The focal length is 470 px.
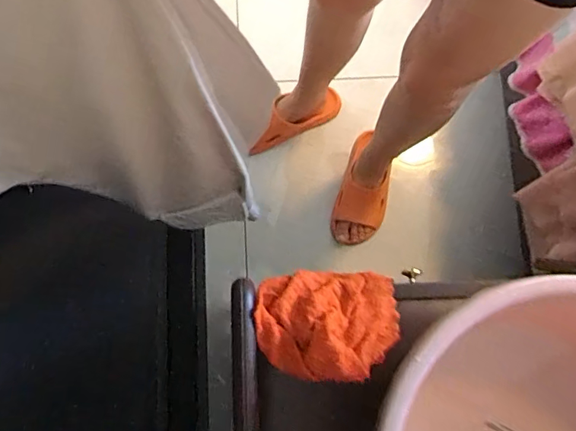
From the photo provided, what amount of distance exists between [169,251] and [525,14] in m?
0.79

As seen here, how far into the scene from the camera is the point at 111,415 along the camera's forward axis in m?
0.91

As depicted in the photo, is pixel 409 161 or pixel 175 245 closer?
pixel 175 245

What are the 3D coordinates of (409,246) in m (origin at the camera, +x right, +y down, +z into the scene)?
(0.328, 0.085, 1.301)

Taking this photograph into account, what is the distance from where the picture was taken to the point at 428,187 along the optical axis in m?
1.32

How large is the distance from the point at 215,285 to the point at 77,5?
0.77 m

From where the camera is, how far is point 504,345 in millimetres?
852

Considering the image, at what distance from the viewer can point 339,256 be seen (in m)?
1.45

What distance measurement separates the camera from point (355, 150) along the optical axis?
1069mm

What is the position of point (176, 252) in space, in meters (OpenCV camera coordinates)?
(-0.249, 0.083, 1.036)

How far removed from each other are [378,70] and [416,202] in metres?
0.42

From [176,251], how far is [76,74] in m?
0.68

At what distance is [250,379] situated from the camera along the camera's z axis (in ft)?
1.68

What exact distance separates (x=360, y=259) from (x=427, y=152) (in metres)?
0.36

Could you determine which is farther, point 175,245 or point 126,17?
point 175,245

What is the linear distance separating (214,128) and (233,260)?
581 mm

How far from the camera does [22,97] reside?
0.39 m

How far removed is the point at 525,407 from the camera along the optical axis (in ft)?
2.60

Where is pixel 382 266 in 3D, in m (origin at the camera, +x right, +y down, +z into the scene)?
(0.262, 0.142, 1.321)

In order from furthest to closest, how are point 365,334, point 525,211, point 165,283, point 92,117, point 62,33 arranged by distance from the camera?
1. point 165,283
2. point 525,211
3. point 365,334
4. point 92,117
5. point 62,33

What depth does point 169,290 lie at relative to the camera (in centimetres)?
101.3

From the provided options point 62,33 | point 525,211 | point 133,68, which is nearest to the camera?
point 62,33

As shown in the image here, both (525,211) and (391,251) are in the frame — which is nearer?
(525,211)
